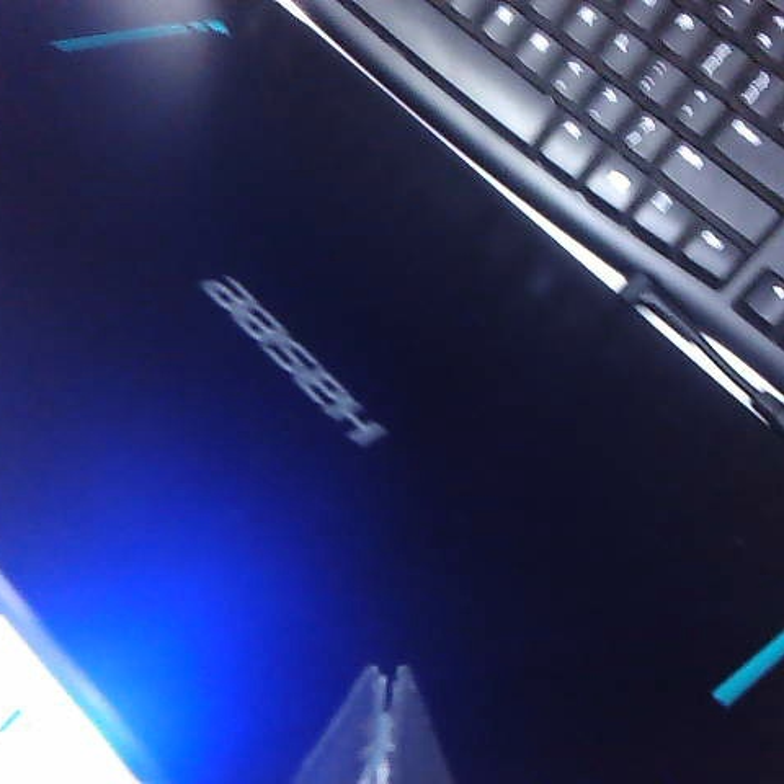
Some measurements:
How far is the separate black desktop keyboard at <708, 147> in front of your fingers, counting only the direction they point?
23.6cm
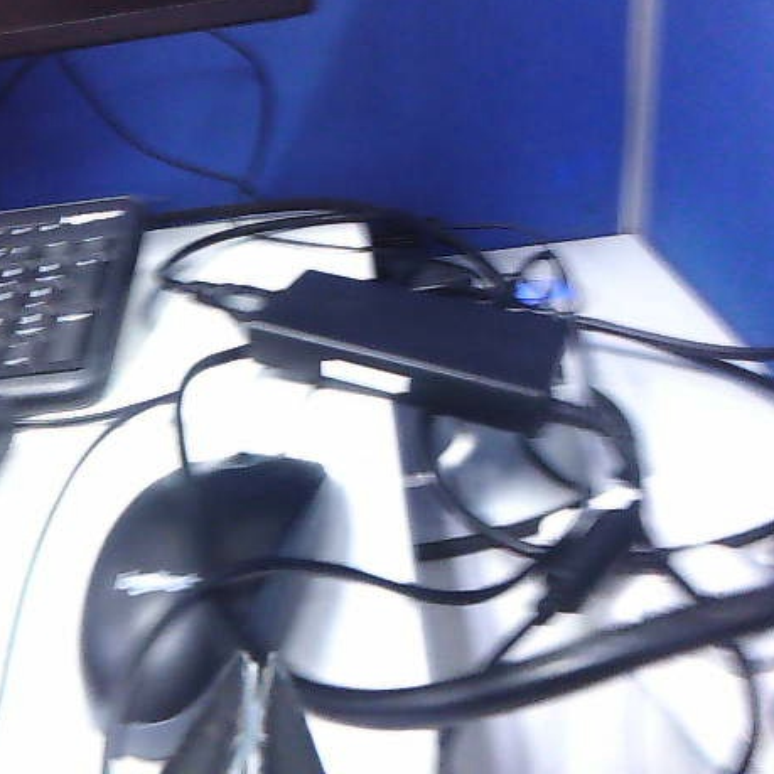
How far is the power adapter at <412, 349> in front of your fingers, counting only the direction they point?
20.1cm
